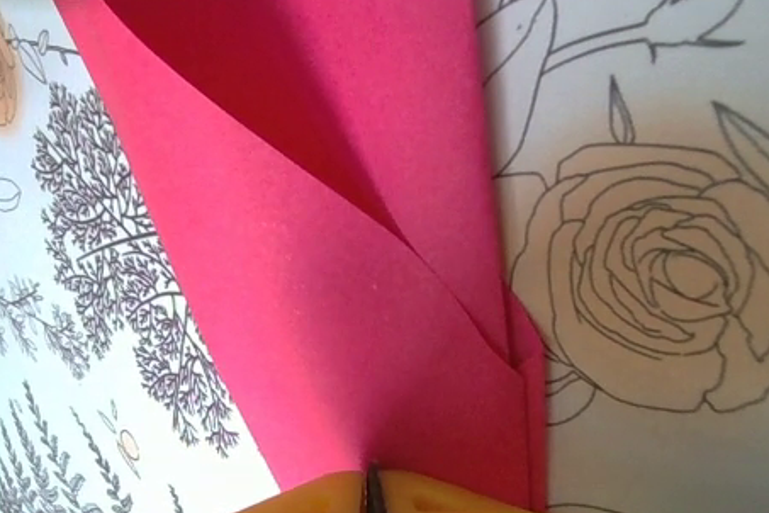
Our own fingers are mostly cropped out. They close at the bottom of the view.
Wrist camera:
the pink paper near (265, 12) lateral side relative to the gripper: left
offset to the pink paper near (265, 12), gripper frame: left by 1.4 cm, up by 6.3 cm and forward by 1.7 cm
